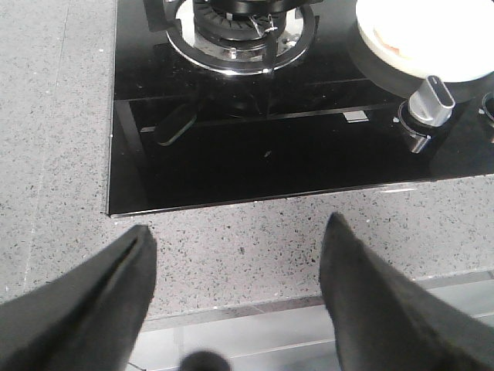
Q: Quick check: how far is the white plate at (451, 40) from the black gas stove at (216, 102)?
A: 0.280 m
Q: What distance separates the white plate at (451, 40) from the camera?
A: 0.440 m
